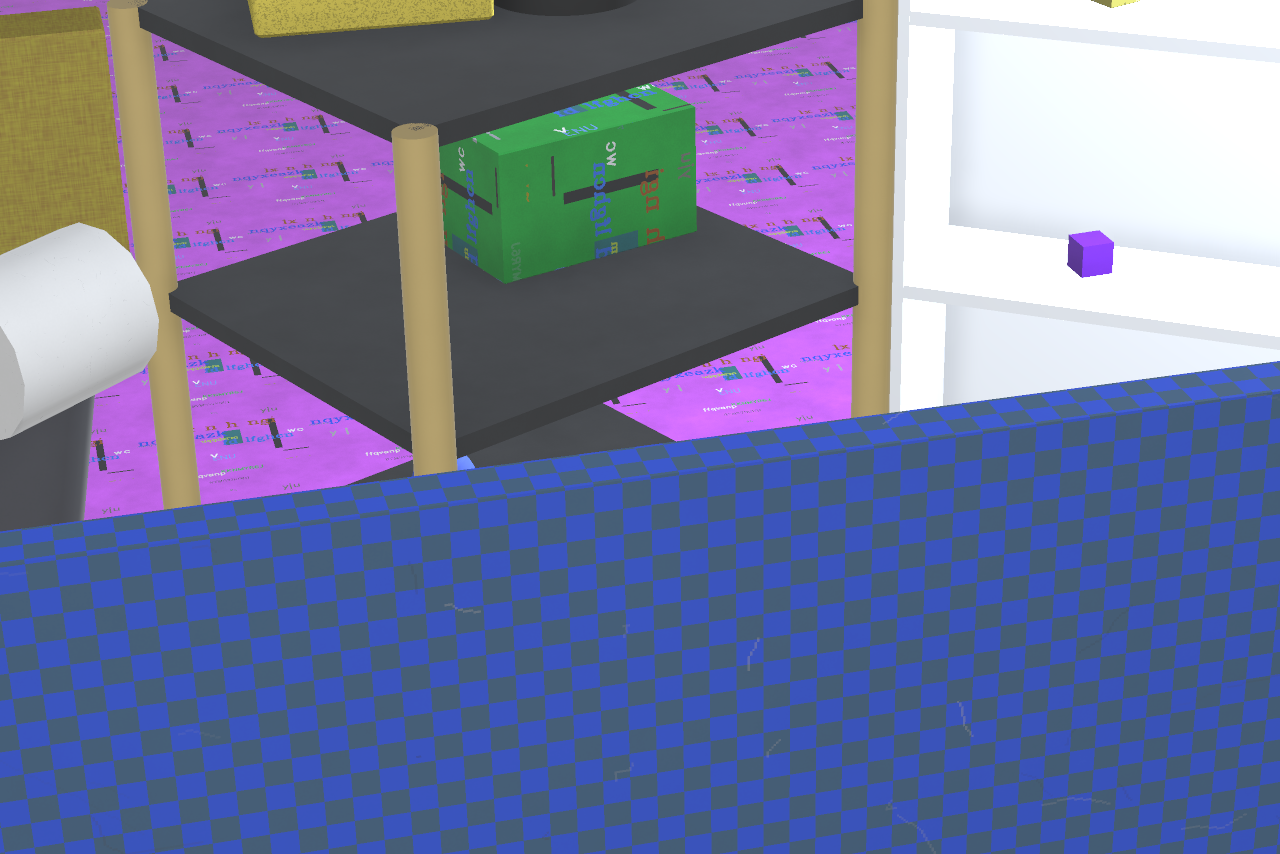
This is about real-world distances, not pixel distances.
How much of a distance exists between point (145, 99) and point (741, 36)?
0.305 meters

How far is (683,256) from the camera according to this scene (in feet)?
4.748

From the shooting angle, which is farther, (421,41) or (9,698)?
(421,41)

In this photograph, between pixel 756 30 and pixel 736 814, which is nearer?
pixel 736 814

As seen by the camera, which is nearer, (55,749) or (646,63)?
(55,749)

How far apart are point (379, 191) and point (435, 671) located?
3.328 m

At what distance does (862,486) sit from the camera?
839 mm

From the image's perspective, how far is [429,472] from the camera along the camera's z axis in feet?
4.107

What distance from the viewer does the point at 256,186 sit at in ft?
13.592

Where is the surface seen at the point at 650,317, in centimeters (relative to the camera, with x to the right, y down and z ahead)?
(0.5, -5.5, 137.9)

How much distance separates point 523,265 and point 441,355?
0.663ft

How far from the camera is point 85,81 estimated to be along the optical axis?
3.489 meters

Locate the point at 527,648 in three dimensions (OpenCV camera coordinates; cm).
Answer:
(-3.4, 6.7, 83.5)

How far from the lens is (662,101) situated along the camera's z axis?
4.758ft

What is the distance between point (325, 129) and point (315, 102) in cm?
314.6

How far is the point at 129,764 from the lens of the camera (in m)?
0.819

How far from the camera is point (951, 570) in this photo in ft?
2.824
